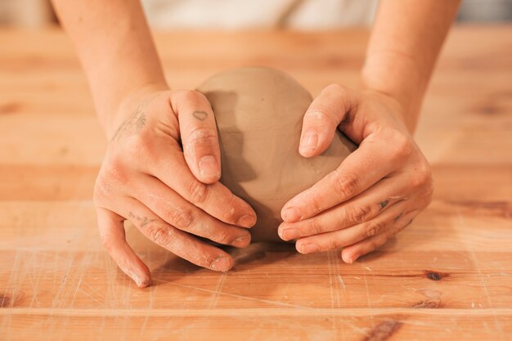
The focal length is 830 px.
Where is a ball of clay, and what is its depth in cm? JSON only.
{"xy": [266, 141], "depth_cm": 58.8}
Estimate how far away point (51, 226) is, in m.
0.658
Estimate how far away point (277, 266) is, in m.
0.605
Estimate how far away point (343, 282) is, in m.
0.590
